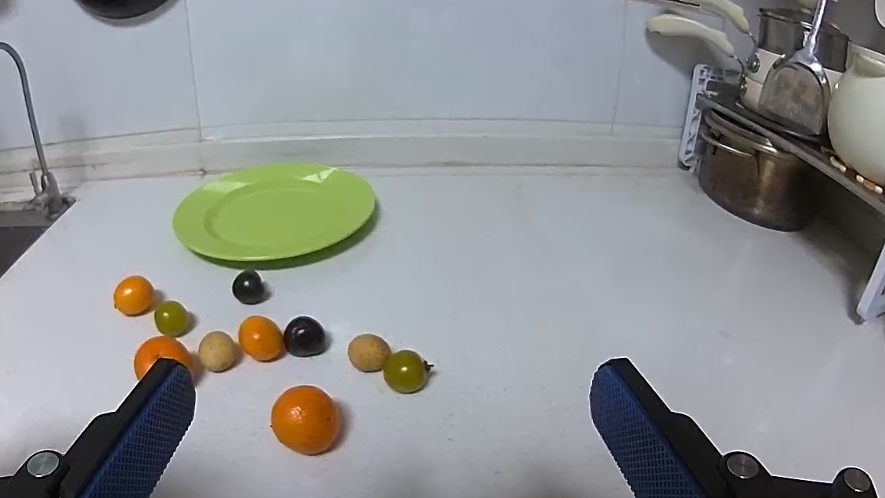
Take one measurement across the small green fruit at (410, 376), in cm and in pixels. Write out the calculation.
Real span ≈ 3.1 cm
Edges: (386, 357), (423, 387)
Span in the image = sqrt((423 - 386)^2 + (387 - 357)^2) = 48 px
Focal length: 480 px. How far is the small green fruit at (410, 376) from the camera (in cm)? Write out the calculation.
Distance = focal length * real span / span in the image = 480 * 3.1 / 48 = 31.0 cm
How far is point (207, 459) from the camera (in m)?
0.25
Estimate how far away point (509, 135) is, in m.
0.63
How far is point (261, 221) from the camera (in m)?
0.50
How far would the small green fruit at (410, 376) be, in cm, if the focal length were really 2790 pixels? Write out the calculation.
Distance = focal length * real span / span in the image = 2790 * 3.1 / 48 = 180.2 cm
